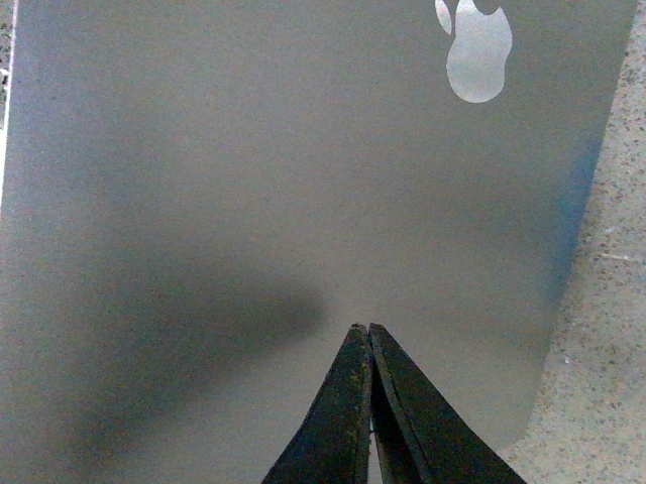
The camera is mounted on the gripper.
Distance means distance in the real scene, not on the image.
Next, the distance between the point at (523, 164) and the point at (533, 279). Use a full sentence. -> The real-world distance between the point at (523, 164) and the point at (533, 279) is approximately 5.5 centimetres.
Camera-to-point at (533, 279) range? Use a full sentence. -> The depth at the point at (533, 279) is 19.0 centimetres.
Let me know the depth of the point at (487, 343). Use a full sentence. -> As far as I can tell, the point at (487, 343) is 18.8 centimetres from the camera.
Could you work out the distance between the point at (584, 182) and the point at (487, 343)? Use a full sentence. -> The 3D distance between the point at (584, 182) and the point at (487, 343) comes to 9.0 centimetres.
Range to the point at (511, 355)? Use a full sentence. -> The camera's distance to the point at (511, 355) comes out to 19.3 centimetres.
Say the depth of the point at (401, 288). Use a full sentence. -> From where the picture was taken, the point at (401, 288) is about 14.2 centimetres away.
